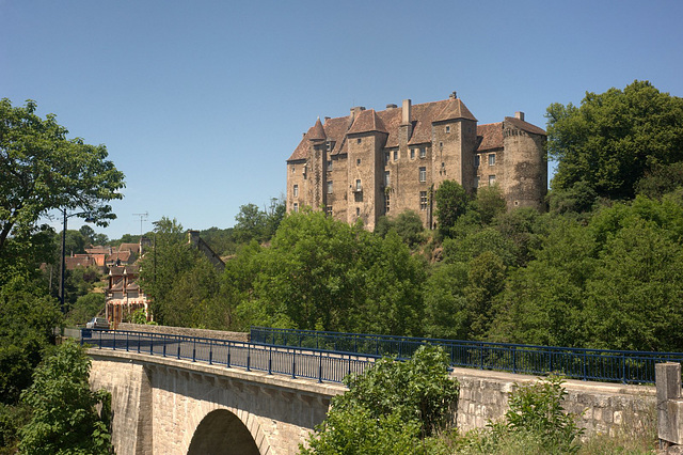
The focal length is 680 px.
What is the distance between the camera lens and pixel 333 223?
39656 mm

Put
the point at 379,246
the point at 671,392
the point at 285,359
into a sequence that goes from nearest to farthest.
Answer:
the point at 671,392, the point at 285,359, the point at 379,246

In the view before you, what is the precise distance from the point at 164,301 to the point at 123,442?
23831mm

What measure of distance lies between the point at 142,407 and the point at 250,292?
90.7 feet

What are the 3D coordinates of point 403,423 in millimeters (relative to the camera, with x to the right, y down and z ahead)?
(1191, 3736, 12914)

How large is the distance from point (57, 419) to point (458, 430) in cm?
1697

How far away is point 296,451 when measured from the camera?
16.3 meters

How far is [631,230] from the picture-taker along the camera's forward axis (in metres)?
30.6

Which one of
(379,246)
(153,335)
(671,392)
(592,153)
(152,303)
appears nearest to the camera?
(671,392)

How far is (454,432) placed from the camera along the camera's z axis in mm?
12891

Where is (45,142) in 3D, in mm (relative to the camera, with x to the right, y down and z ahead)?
(-14466, -4144, 33062)

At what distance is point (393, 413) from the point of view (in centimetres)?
1310

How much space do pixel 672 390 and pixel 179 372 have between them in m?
15.8

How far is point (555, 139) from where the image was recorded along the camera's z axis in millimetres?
67562

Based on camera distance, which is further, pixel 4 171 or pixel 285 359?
pixel 4 171

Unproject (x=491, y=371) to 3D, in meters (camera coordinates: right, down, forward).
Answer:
(3.67, 3.51, 16.56)

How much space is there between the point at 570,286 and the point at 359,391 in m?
18.7

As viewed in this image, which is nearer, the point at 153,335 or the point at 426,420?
the point at 426,420

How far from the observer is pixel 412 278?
41.0 meters

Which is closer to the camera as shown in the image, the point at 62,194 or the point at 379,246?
the point at 62,194

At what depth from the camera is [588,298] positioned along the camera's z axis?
28734 millimetres

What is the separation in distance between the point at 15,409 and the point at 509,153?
5558 centimetres

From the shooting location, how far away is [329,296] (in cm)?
3728
